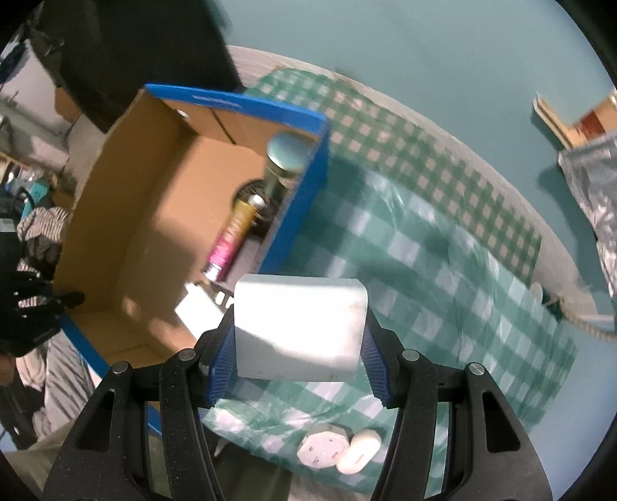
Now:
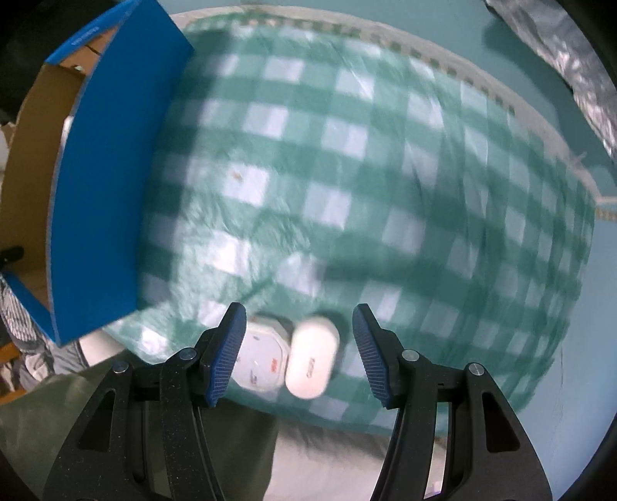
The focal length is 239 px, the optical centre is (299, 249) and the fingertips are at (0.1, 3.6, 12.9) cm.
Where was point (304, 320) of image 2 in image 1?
[361, 431]
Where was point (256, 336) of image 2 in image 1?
[331, 439]
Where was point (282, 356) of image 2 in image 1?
[343, 451]
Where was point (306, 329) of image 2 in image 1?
[362, 436]
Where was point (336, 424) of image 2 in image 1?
[351, 487]
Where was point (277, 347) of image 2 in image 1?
[342, 446]
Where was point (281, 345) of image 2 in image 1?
[345, 445]
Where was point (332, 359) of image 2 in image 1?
[373, 454]
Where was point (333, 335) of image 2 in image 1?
[378, 441]
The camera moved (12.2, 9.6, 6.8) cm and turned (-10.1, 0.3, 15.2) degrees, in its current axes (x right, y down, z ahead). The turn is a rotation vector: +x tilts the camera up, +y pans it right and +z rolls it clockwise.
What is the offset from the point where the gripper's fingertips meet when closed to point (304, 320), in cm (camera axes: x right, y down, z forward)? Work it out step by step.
Match in image 1: (361, 431)
Lens distortion: too large to triangulate
Depth by eye ≈ 18.1 cm
Right of the camera ≈ 0.4 cm
Down from the camera ≈ 5.6 cm
Offset = (right, down, depth) − fingertips = (0.4, 5.6, 18.1) − (0.1, 3.6, 12.9) = (0.3, 2.0, 5.2) cm
Is that point where the fingertips would close? no
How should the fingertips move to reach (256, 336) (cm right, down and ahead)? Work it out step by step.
Match in image 1: (331, 439)
Lens distortion: too large to triangulate
Depth by eye ≈ 17.8 cm
Right of the camera ≈ -3.4 cm
Down from the camera ≈ 6.9 cm
Offset = (right, down, depth) − fingertips = (-3.4, 6.9, 17.8) − (0.1, 3.6, 12.9) = (-3.5, 3.3, 4.9) cm
Is that point where the fingertips would close? no
